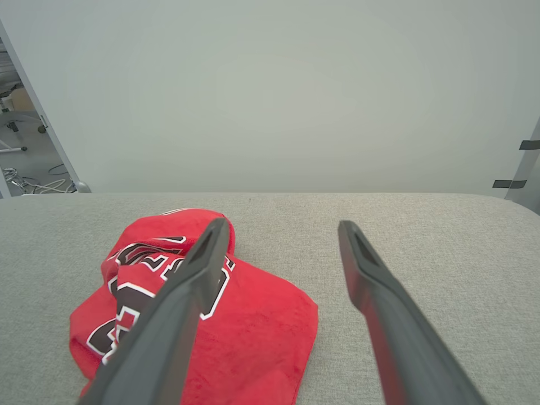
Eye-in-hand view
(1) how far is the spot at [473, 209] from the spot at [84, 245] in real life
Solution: I'd say 575 millimetres.
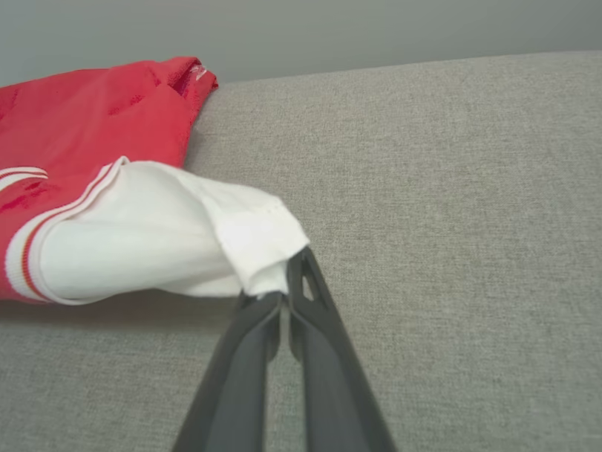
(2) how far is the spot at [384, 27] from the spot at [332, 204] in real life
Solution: I'd say 341 millimetres.
